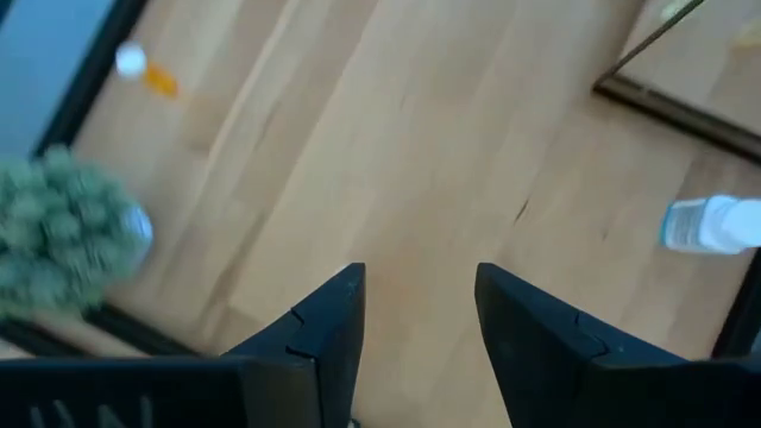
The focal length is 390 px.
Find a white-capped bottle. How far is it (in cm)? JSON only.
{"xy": [711, 225], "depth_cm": 32.2}
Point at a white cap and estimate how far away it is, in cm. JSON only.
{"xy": [131, 55], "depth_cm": 38.7}
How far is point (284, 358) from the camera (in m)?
0.06
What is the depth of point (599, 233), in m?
0.40
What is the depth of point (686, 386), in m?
0.04
